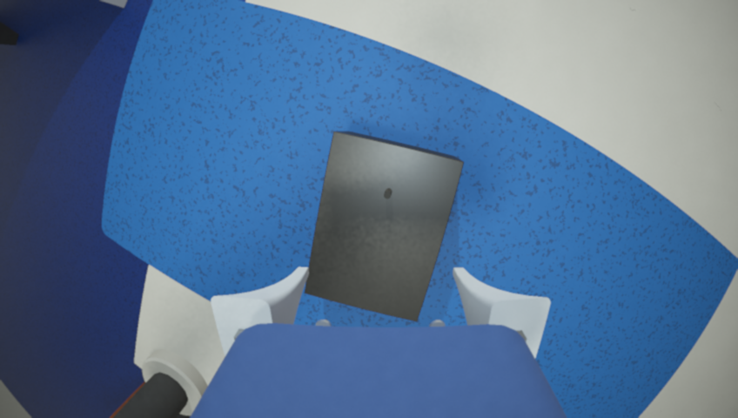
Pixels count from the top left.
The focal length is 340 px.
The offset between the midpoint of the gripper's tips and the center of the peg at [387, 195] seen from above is 30 mm.
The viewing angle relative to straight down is 15°.
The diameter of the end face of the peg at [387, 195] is 4 mm.
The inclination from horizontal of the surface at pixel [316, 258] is 0°.
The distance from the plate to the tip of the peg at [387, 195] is 12 mm.
